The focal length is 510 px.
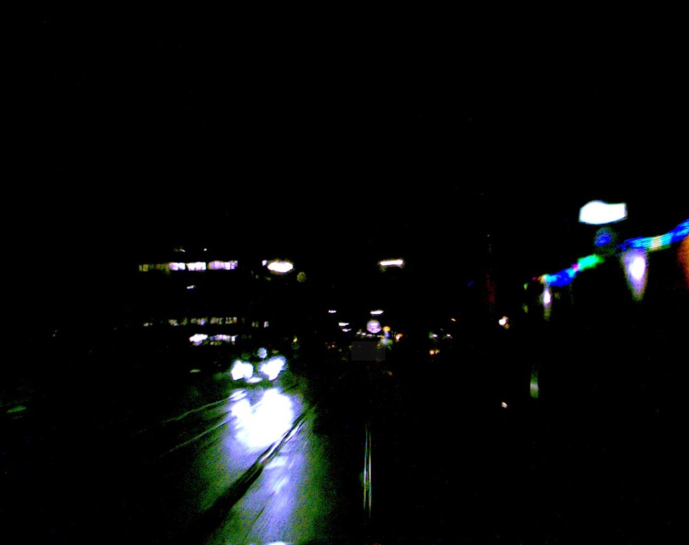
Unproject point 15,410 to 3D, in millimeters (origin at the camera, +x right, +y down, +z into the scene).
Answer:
(-7867, 3286, 12090)

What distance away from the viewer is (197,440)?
828cm

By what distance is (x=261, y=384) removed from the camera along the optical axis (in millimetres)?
20960

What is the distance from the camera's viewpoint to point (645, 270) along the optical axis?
62.3 ft

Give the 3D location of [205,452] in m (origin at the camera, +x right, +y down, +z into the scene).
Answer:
(-2.09, 2.64, 7.34)

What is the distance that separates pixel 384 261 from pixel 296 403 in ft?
86.7

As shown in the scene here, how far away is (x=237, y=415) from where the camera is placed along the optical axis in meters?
11.1

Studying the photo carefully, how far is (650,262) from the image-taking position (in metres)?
18.7

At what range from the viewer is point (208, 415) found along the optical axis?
461 inches

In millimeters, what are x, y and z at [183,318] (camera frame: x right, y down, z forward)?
(-13666, 3974, 43112)

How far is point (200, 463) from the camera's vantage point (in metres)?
6.56

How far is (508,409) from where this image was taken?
11.6 meters

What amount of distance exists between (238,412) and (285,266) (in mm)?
27754

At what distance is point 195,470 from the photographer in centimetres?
622
